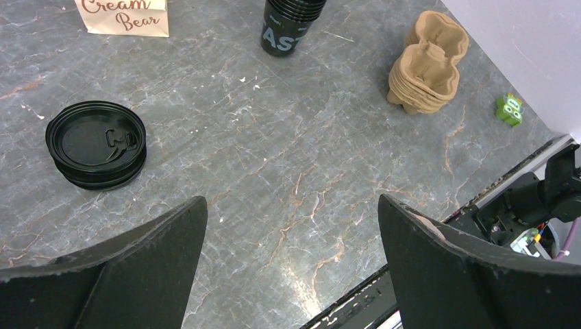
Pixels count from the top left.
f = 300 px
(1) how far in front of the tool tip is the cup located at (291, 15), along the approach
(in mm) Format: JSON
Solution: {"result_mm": 355}
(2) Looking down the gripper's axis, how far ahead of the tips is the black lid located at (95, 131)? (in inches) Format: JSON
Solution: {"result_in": 6.3}
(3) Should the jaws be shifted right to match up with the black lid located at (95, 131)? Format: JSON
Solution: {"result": false}
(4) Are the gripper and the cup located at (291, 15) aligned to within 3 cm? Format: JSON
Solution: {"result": false}
